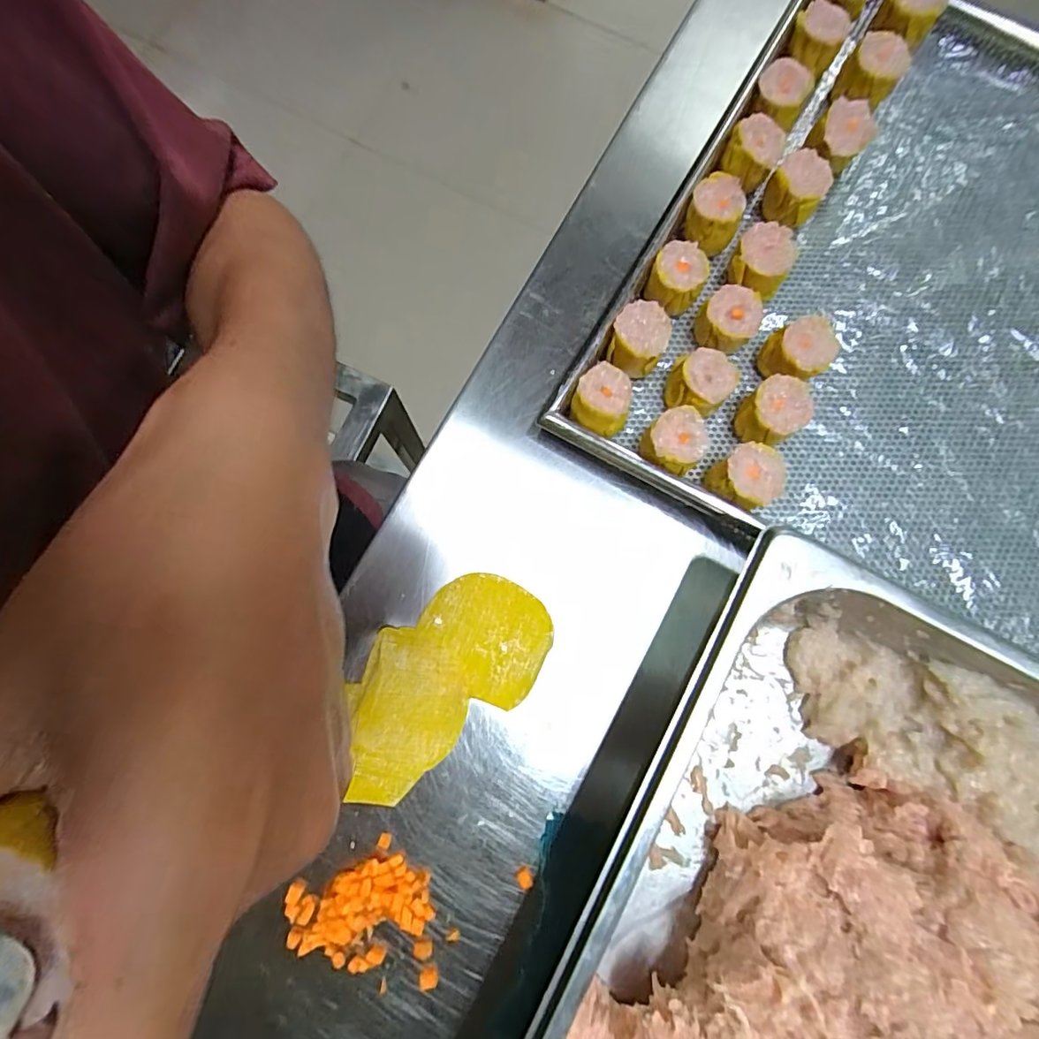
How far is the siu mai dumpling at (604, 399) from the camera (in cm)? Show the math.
Edge pixels: (617, 367), (588, 430)
Actual span ~ 4.3 cm
Span in the image = sqrt((617 - 588)**2 + (430 - 367)**2) = 69 px
Focal length ~ 530 px
Distance = focal length * actual span / span in the image = 530 * 4.3 / 69 = 33.0 cm
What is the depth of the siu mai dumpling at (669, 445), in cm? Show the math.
Edge pixels: (695, 409), (660, 468)
Actual span ~ 4.2 cm
Span in the image = sqrt((695 - 660)**2 + (468 - 409)**2) = 69 px
Distance = focal length * actual span / span in the image = 530 * 4.2 / 69 = 32.3 cm
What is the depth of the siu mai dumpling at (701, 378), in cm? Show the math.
Edge pixels: (665, 382), (738, 382)
Actual span ~ 4.6 cm
Span in the image = 738 - 665 = 73 px
Distance = focal length * actual span / span in the image = 530 * 4.6 / 73 = 33.4 cm
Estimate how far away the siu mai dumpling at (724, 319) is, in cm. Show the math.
Edge pixels: (695, 319), (762, 319)
Actual span ~ 4.3 cm
Span in the image = 762 - 695 = 67 px
Distance = focal length * actual span / span in the image = 530 * 4.3 / 67 = 34.0 cm
